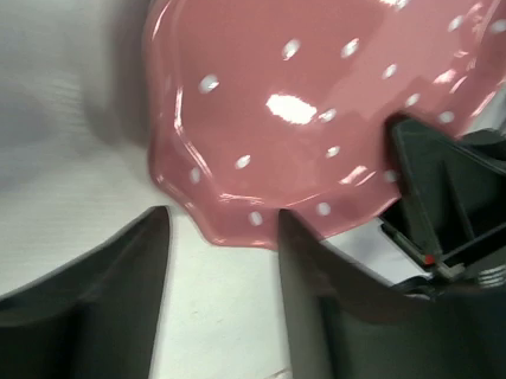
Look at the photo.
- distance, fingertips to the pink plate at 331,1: 8.5 centimetres.
